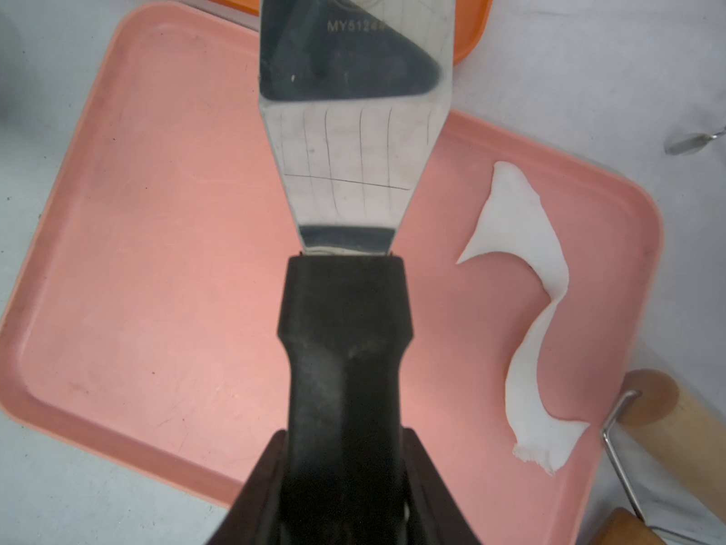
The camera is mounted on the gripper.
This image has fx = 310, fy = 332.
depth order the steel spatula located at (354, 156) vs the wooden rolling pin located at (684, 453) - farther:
The wooden rolling pin.
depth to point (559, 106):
22.6 centimetres.
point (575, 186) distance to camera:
22.2 centimetres.
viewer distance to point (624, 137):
22.9 centimetres.
